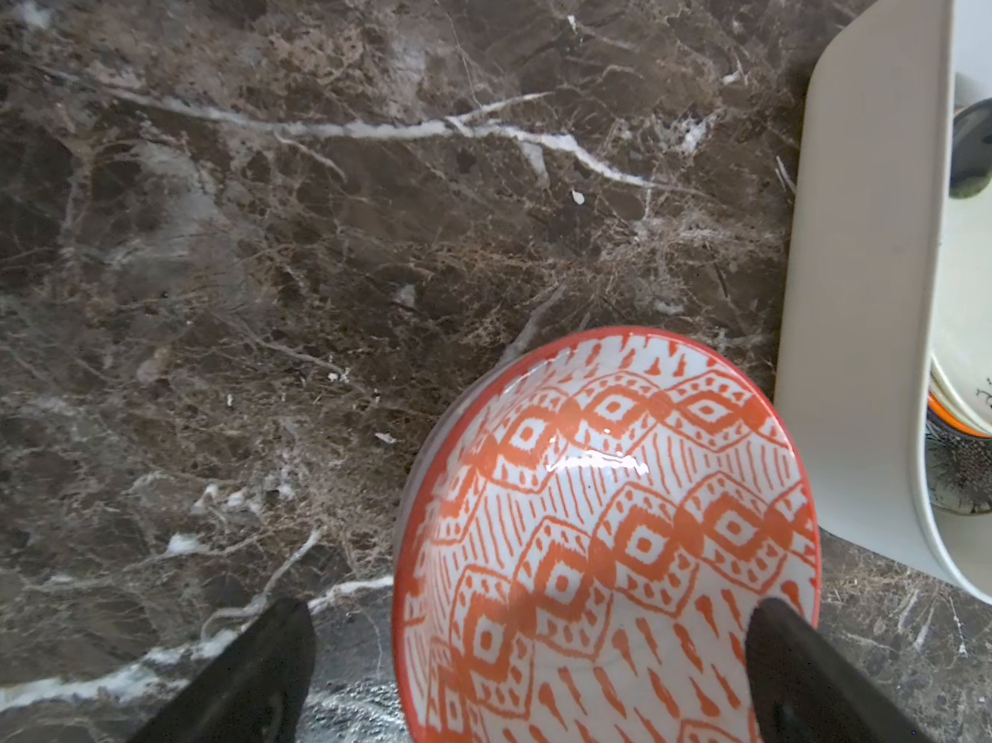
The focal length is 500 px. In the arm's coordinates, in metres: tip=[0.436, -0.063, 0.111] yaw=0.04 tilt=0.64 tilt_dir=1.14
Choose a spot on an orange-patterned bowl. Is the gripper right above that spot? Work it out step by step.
Orange-patterned bowl: pixel (611, 516)
Going straight down, the gripper lands at: (464, 550)
Offset right in the image: about 0.053 m
Offset up in the image: about 0.003 m
Image right, in the arm's axes = (cos(yaw), sin(yaw)) = (cos(0.04), sin(0.04)) = (0.999, 0.040)
Image up, in the arm's axes = (-sin(yaw), cos(yaw)) = (-0.040, 0.999)
Move = offset right * image right + offset up * image up = 0.053 * (0.999, 0.040) + 0.003 * (-0.040, 0.999) = (0.053, 0.005) m
Goal = tip + move = (0.436, -0.063) + (0.053, 0.005) = (0.489, -0.058) m
Distance to move = sqrt(0.053^2 + 0.005^2) = 0.053 m
Lined up (within 0.02 m)? 0.053 >= 0.02, so no
